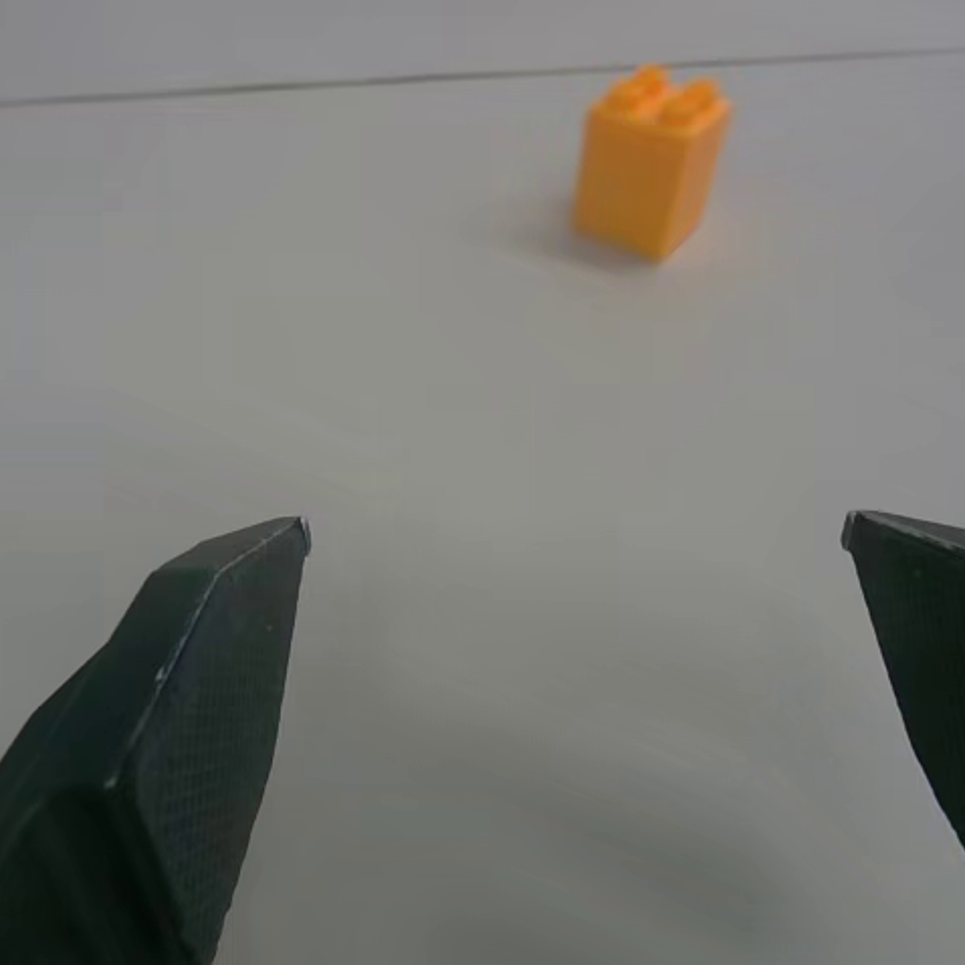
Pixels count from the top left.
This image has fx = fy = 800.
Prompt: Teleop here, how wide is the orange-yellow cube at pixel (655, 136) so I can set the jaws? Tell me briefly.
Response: The orange-yellow cube at pixel (655, 136) measures 36 millimeters across.

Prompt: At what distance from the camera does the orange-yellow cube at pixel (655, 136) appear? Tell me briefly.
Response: The orange-yellow cube at pixel (655, 136) appears at a camera distance of 203 millimeters.

